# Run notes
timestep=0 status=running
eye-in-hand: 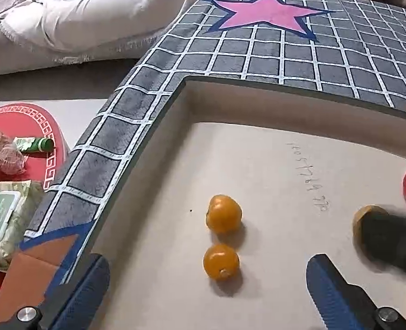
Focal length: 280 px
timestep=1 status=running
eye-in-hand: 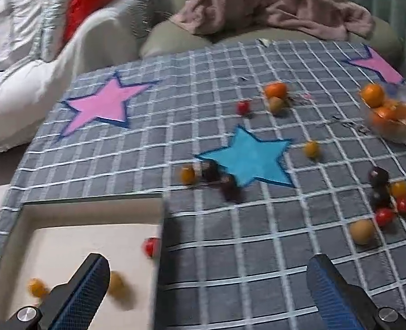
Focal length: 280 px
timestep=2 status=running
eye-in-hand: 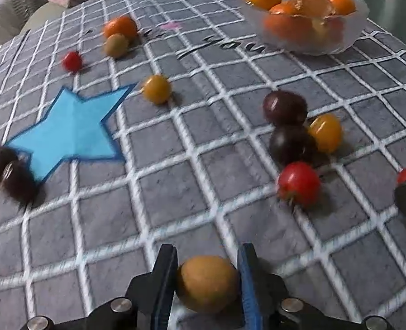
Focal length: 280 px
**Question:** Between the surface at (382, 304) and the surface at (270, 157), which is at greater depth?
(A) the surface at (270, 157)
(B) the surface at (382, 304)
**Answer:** A

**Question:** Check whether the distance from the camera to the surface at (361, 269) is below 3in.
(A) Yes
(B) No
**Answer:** B

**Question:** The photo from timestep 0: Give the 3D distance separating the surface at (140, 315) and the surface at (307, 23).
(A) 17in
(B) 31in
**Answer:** A

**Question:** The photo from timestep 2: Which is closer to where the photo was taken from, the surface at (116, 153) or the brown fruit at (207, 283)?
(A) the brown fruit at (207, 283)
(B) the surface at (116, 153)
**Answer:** A

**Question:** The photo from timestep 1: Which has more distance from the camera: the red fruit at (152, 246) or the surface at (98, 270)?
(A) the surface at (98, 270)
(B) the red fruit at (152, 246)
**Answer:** B

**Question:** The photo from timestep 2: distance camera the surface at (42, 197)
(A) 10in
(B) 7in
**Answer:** B

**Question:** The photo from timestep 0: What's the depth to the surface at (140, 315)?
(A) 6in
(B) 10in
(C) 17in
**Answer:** A

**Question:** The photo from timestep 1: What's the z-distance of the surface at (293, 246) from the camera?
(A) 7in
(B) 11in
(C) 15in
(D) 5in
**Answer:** B

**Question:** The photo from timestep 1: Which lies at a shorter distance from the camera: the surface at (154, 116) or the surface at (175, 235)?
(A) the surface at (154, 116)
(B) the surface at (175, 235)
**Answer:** B

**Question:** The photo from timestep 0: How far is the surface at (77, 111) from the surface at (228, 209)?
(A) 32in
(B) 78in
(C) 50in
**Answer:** C

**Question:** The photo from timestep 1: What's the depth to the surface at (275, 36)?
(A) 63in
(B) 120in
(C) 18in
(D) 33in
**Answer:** D

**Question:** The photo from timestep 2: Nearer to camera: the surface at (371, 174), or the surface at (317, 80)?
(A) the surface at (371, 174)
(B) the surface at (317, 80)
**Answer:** A

